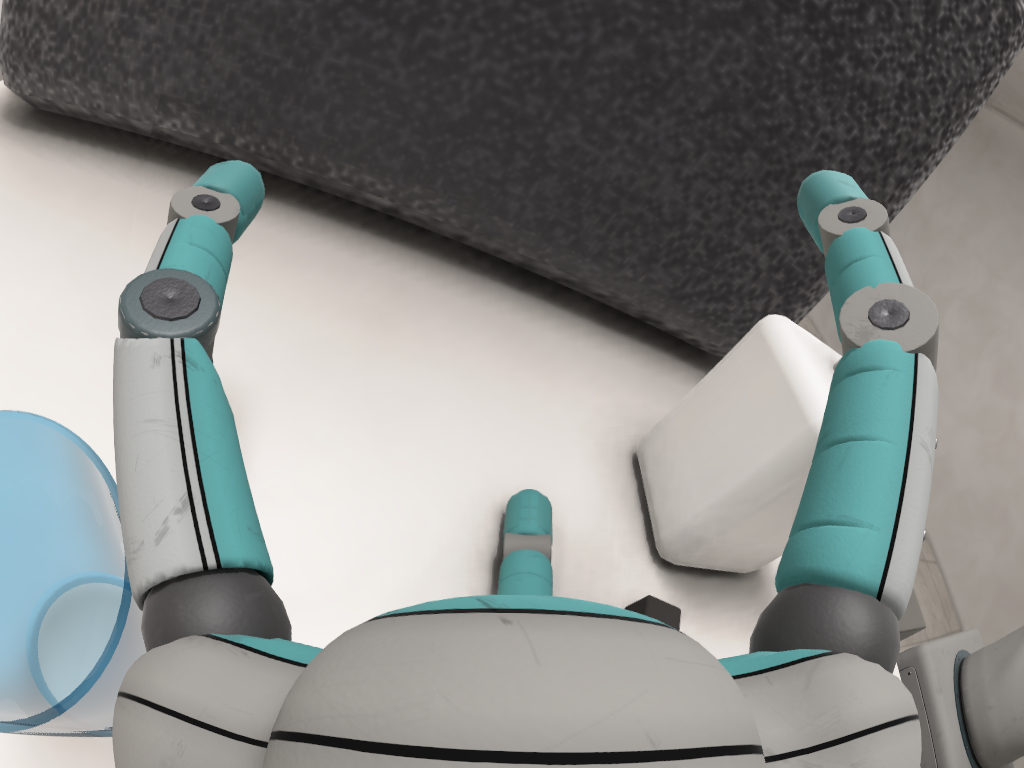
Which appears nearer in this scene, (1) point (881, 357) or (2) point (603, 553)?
(1) point (881, 357)

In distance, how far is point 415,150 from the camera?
281 millimetres

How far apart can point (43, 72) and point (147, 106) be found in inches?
4.27

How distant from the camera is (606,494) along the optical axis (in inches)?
10.76

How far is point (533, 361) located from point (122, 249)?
0.265 meters

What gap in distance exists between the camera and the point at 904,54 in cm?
21.0

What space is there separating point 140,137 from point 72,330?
0.217m

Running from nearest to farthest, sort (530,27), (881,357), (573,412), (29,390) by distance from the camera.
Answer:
(881,357), (29,390), (530,27), (573,412)

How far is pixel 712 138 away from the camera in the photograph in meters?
0.274

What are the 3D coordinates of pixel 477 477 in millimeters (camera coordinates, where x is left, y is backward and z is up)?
(17, -240, -46)

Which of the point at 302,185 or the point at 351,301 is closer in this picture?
the point at 351,301

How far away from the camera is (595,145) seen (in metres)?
0.282

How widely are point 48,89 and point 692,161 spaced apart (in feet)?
1.552

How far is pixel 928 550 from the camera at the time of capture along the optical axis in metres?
2.759

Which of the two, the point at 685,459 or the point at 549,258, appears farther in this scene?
the point at 549,258

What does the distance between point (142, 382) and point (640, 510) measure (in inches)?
10.29

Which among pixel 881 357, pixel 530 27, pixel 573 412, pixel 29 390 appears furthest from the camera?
pixel 573 412

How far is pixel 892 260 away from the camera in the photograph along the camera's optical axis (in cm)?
8.6

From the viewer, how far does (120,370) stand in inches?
2.75

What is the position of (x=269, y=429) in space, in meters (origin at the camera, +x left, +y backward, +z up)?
(0.107, -0.201, -0.020)

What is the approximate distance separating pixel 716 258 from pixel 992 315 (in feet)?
14.930

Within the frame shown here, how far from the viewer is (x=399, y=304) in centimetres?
29.7

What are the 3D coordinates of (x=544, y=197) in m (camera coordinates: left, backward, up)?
(-0.021, -0.308, 0.121)
